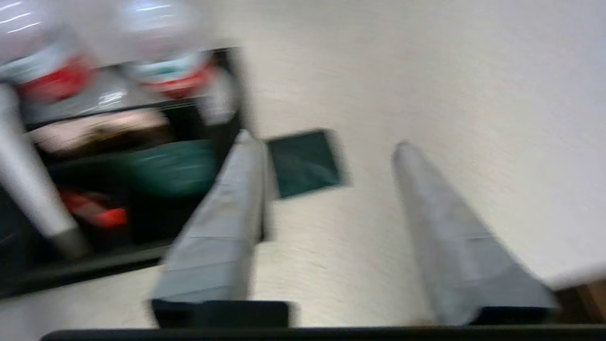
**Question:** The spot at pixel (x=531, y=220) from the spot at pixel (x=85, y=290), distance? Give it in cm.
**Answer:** ~45 centimetres

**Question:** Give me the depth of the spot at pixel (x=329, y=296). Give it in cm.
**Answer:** ~29 centimetres

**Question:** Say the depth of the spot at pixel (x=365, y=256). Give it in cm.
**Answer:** ~30 centimetres

